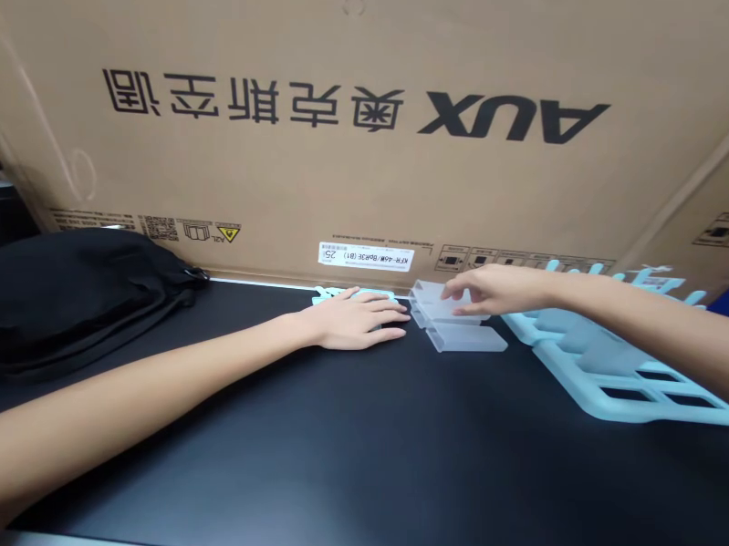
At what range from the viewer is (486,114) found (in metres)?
0.36

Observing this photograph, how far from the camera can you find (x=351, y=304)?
368mm

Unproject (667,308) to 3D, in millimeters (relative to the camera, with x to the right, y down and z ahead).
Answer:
(215, 35, 224)

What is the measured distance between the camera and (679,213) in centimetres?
41.8

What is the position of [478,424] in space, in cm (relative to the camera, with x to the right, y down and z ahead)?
(10.3, 18.4, 25.9)

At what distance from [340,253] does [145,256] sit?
278 mm

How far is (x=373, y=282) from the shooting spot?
0.50m

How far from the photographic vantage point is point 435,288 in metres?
0.43

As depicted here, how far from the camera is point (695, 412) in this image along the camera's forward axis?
27.8cm

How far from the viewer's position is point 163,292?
1.247ft

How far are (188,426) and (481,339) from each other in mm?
327

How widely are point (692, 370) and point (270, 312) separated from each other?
44.9 cm

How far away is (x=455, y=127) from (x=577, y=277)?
0.847 ft

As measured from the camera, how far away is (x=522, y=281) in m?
0.30

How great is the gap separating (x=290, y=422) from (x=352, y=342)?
11.9 centimetres

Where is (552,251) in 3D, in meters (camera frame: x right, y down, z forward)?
(0.272, -0.038, 0.452)

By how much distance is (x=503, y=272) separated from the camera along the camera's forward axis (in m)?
0.33
